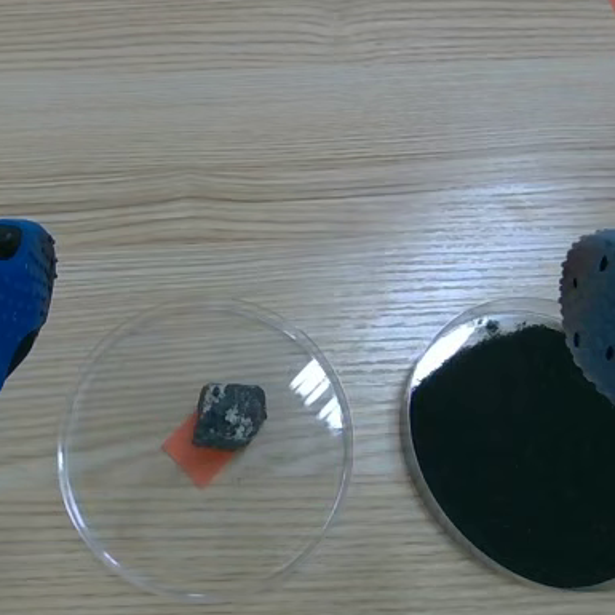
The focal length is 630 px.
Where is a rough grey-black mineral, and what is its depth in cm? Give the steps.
Pixel: (229, 409)
Endpoints: (226, 450), (234, 383)
Apparent size = √((234 − 226)² + (450 − 383)²) = 67 px
Actual size ≈ 2.0 cm
Depth = focal length × actual size ÷ apparent size = 630 × 2.0 ÷ 67 = 18.8 cm
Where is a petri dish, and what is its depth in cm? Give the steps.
Pixel: (219, 542)
Endpoints: (73, 397), (340, 504)
Apparent size = √((340 − 73)² + (504 − 397)²) = 288 px
Actual size ≈ 9.1 cm
Depth = focal length × actual size ÷ apparent size = 630 × 9.1 ÷ 288 = 19.9 cm
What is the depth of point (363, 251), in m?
0.231
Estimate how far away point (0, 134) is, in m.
0.258
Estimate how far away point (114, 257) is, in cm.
23.1
